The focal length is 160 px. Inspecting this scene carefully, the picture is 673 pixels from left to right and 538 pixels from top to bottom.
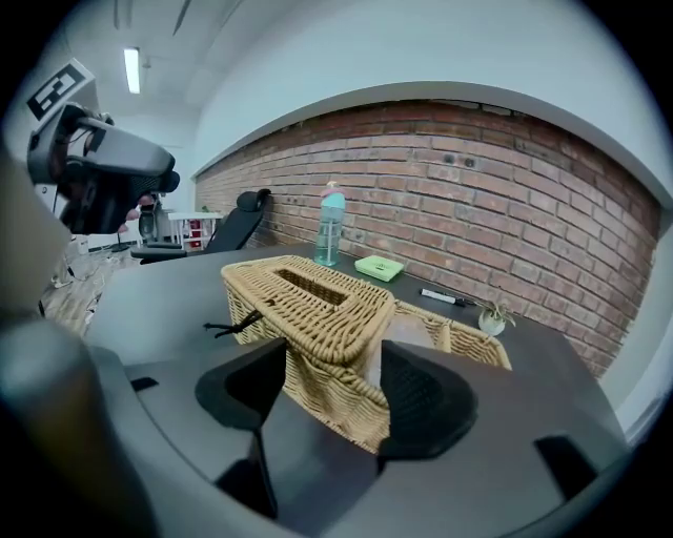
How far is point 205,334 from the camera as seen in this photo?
7.40 inches

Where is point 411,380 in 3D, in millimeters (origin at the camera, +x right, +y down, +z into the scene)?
(36, 54, 60)

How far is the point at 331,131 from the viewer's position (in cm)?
65.7

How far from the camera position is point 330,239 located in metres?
0.517

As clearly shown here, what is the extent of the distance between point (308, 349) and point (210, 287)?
32.7cm

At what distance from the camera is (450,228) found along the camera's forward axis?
1.546 ft

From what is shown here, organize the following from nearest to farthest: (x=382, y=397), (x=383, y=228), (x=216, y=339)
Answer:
(x=382, y=397), (x=216, y=339), (x=383, y=228)

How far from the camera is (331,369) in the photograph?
9.5 cm

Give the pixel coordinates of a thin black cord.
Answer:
(237, 327)

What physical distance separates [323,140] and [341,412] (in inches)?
38.18

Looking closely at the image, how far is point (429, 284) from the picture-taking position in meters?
0.523

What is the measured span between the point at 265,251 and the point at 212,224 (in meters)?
1.486

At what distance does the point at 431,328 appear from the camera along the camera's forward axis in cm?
15.9

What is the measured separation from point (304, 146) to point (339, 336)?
0.996m

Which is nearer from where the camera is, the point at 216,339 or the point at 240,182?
the point at 216,339

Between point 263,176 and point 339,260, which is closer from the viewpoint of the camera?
point 339,260

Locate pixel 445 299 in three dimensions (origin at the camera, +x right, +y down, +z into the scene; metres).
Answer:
(0.318, 0.103, 0.401)

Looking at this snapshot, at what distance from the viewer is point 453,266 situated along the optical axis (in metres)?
0.485
